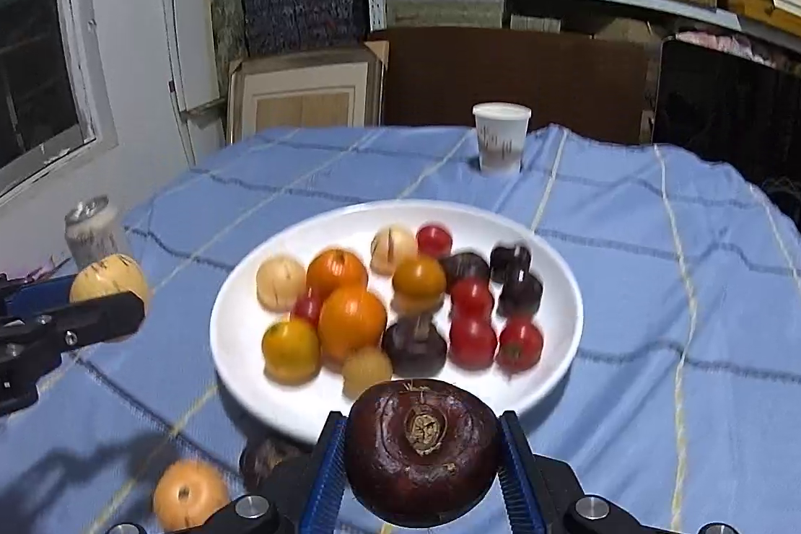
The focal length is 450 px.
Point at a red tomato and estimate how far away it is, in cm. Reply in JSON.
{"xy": [519, 345], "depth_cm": 26.7}
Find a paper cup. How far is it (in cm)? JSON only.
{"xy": [503, 124], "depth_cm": 50.2}
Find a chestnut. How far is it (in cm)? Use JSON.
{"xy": [423, 443], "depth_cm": 10.8}
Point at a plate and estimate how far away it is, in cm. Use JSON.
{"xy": [475, 228], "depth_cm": 38.1}
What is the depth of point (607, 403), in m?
0.25
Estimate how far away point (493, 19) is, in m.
1.19
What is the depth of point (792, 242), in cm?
39.5
